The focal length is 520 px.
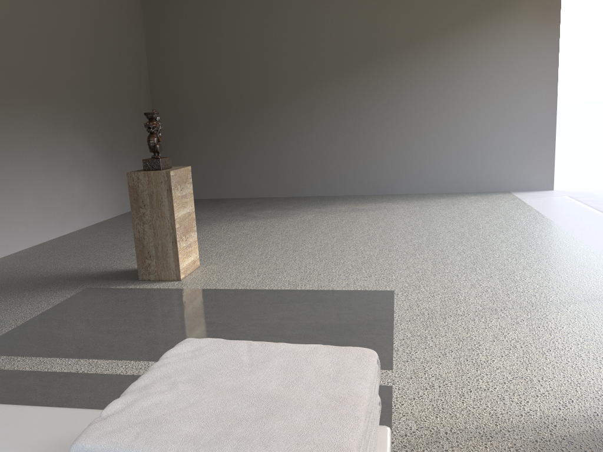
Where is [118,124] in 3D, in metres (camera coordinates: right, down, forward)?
(-2.10, -1.10, 5.97)

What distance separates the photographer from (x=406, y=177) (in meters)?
6.39

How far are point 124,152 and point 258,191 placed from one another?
170 centimetres

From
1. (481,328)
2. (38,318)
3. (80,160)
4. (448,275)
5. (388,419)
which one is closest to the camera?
(388,419)

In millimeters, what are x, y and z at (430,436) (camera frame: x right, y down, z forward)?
(392, 654, 1583)

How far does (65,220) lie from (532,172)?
5.12m

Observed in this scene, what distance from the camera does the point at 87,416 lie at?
2.79 feet

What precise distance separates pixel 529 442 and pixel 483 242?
2.50 meters

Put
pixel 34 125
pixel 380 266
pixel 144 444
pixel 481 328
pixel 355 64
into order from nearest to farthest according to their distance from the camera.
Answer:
1. pixel 144 444
2. pixel 481 328
3. pixel 380 266
4. pixel 34 125
5. pixel 355 64

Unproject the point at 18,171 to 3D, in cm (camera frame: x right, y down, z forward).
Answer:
(-238, -41, 439)

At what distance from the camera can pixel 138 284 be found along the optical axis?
3274 millimetres

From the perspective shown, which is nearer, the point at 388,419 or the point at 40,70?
the point at 388,419

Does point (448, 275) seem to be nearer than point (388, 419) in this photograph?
No

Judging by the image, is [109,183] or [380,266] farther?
[109,183]

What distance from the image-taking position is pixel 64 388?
6.56 feet

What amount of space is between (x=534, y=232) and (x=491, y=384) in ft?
8.36

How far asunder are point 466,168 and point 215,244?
3.43 metres

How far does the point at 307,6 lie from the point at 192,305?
15.0ft

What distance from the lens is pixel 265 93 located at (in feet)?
21.3

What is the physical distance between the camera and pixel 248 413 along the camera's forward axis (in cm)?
61

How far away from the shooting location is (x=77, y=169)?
5.20 meters

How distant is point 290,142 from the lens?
6.56 m

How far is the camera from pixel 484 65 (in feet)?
19.6
